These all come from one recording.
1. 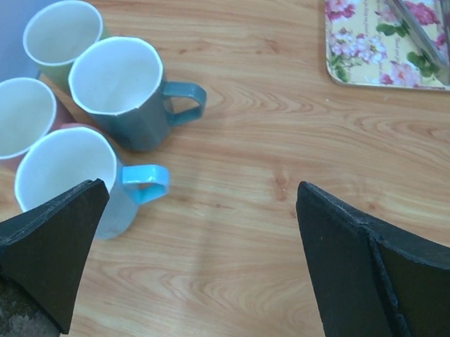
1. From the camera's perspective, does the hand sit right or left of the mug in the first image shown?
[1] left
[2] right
[2]
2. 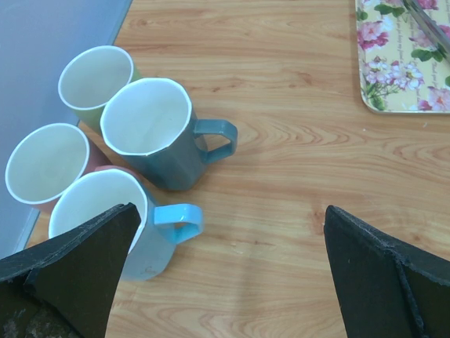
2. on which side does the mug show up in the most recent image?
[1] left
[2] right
[1]
